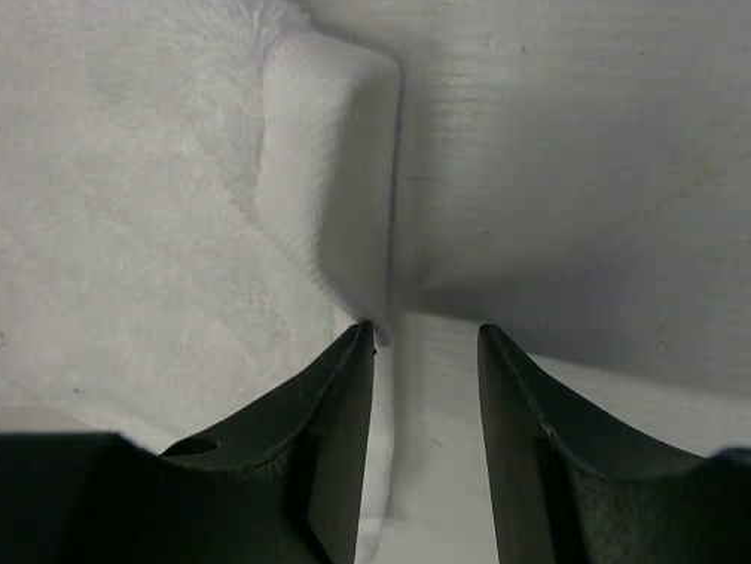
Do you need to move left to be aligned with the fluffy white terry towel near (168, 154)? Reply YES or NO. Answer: YES
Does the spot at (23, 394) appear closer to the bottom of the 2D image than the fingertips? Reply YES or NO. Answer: YES
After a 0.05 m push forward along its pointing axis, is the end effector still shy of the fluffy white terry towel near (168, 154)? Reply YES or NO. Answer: NO
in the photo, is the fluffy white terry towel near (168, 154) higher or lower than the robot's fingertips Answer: higher
